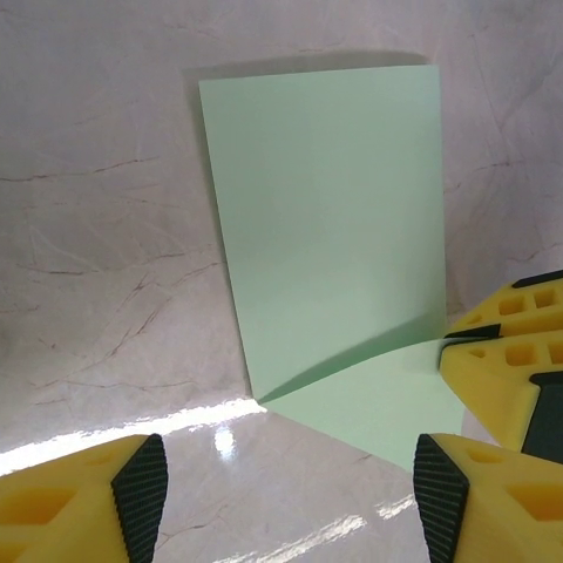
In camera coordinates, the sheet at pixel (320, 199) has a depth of 15.2 centimeters.
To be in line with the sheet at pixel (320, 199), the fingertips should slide 1.1 centimeters to the right.
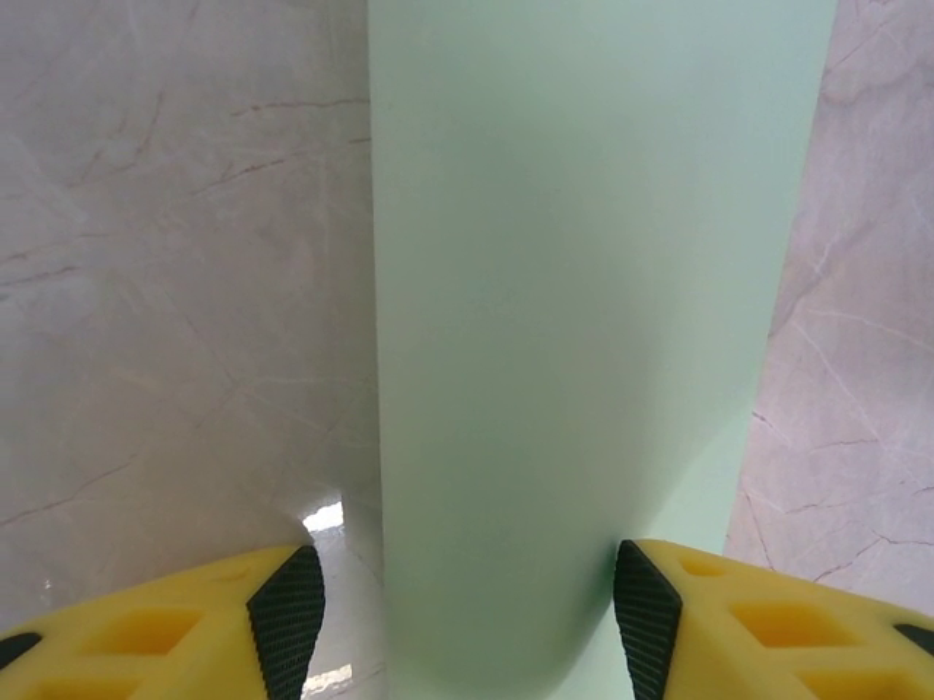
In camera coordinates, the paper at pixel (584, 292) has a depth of 9.5 centimeters.
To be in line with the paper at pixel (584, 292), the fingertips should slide 2.0 centimeters to the right.
